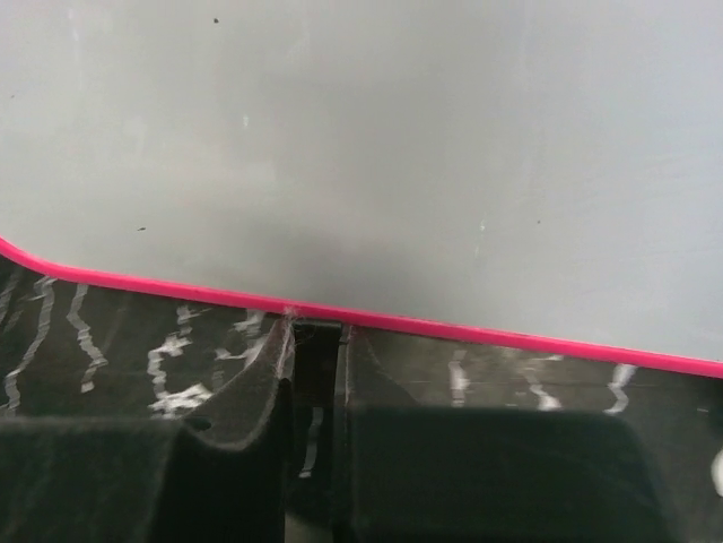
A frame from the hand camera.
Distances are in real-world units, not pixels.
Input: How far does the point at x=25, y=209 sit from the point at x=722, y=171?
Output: 16 centimeters
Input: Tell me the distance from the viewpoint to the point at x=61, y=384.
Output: 16 centimeters
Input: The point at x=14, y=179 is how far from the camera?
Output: 12 centimeters
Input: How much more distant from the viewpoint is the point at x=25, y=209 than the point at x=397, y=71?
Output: 4 centimeters
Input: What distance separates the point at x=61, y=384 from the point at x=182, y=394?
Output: 4 centimeters
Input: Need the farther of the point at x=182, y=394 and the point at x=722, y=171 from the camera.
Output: the point at x=182, y=394
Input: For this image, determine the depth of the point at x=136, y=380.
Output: 16 centimeters
